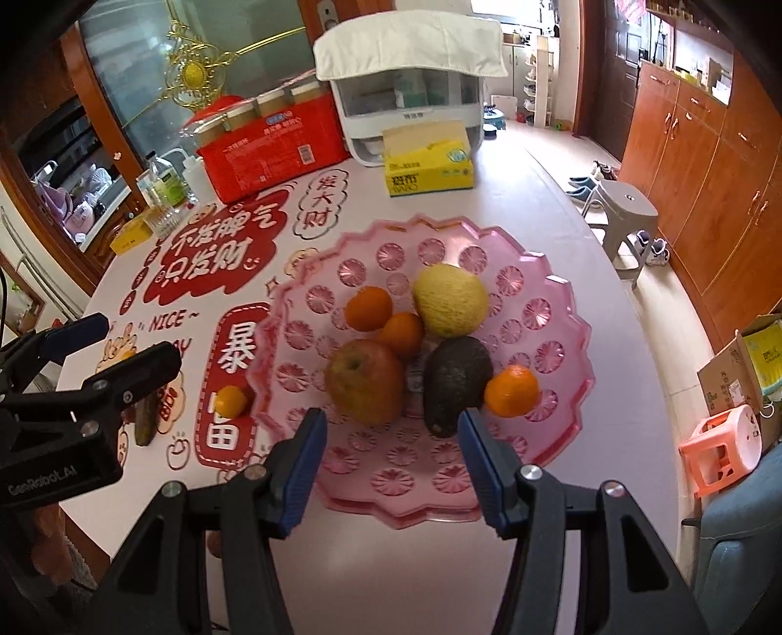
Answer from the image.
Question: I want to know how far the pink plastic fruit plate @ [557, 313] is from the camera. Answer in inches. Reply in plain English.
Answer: Looking through the camera, the pink plastic fruit plate @ [557, 313] is about 8.9 in away.

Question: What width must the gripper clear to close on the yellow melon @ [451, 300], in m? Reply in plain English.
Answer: The breadth of the yellow melon @ [451, 300] is about 0.060 m.

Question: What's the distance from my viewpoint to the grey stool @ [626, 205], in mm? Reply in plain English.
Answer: Seen from the camera, the grey stool @ [626, 205] lies at a depth of 826 mm.

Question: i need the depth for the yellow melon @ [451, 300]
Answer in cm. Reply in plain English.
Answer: Relative to the camera, the yellow melon @ [451, 300] sits at a depth of 22.5 cm.

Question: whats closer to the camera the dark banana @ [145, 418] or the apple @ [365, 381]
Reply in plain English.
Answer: Of the dark banana @ [145, 418] and the apple @ [365, 381], the camera is closer to the apple.

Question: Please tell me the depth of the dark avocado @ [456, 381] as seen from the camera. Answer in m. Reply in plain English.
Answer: The dark avocado @ [456, 381] appears at a camera distance of 0.213 m.

